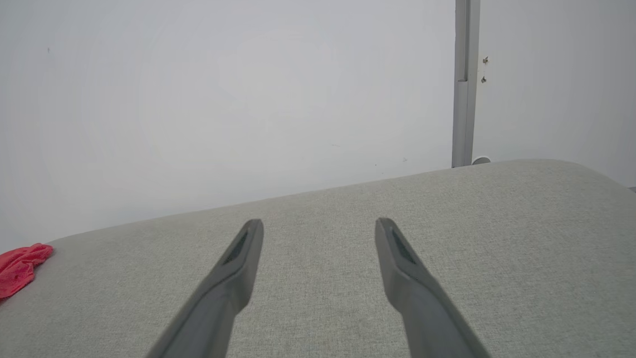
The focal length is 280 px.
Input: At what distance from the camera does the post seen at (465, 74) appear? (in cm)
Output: It's roughly 58.5 cm from the lens.
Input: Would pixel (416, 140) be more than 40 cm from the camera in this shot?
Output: Yes
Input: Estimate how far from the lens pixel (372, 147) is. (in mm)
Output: Close to 595 mm.
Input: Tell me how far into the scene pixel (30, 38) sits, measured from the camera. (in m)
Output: 0.475 m.
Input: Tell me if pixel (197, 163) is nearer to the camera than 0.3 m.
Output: No
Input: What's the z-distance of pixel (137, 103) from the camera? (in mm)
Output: Maybe 539 mm.
